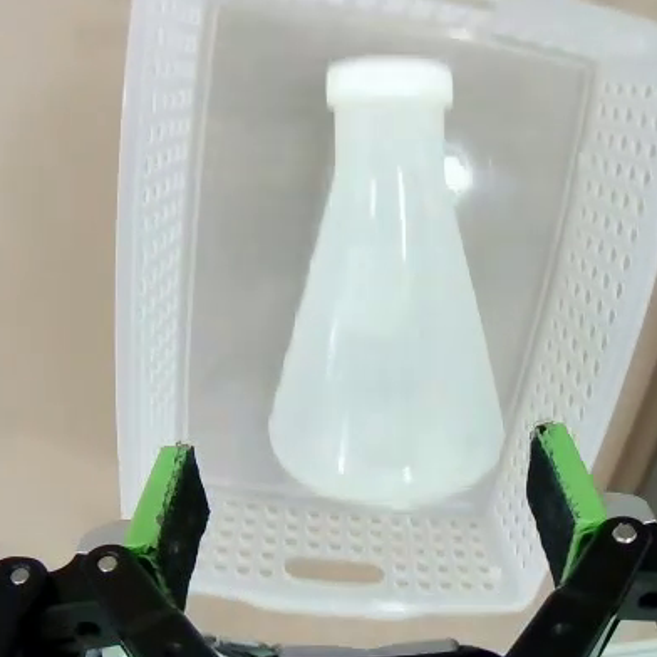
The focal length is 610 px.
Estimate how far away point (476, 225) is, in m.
0.291
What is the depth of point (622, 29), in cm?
19.6
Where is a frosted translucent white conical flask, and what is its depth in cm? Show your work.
Location: (384, 411)
Edges: (374, 503), (447, 67)
Apparent span = sqrt((447 - 374)^2 + (503 - 67)^2) = 442 px
Physical span ≈ 17.4 cm
Depth = focal length * physical span / apparent span = 610 * 17.4 / 442 = 24.0 cm
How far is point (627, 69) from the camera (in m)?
0.237
